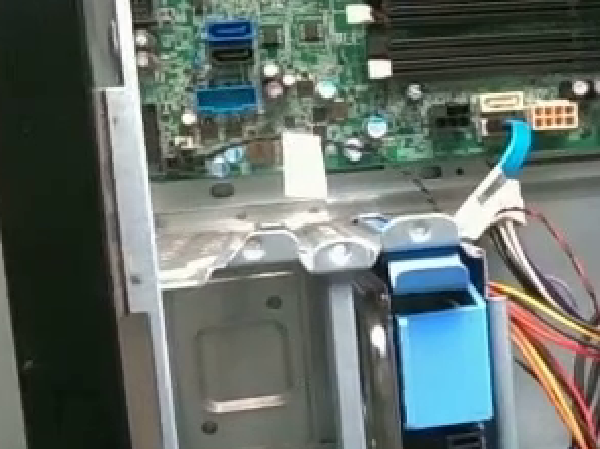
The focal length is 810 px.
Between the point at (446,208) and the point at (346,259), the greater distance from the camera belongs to the point at (446,208).
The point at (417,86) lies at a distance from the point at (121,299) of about 17.9cm.
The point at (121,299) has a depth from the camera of 16.6cm.
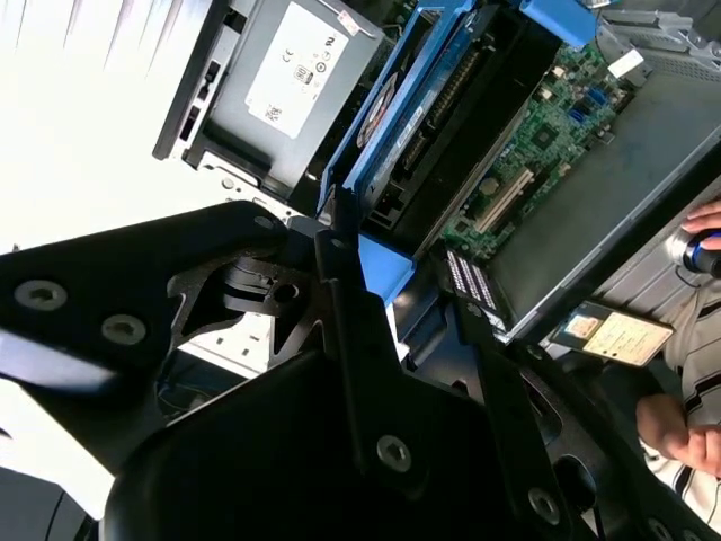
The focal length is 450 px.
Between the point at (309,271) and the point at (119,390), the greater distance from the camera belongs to the point at (309,271).
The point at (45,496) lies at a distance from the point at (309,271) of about 129.0cm.
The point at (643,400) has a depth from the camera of 80.2cm.
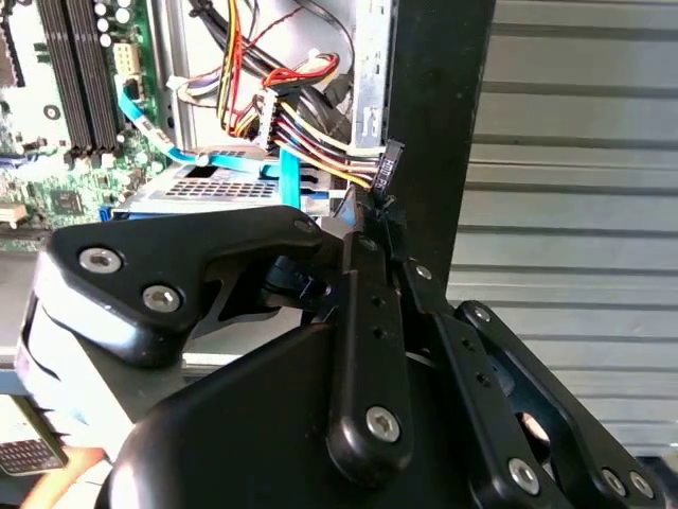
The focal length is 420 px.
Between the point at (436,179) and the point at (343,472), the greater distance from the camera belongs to the point at (436,179).
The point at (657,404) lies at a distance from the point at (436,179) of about 50.3cm.
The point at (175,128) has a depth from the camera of 33.4cm.
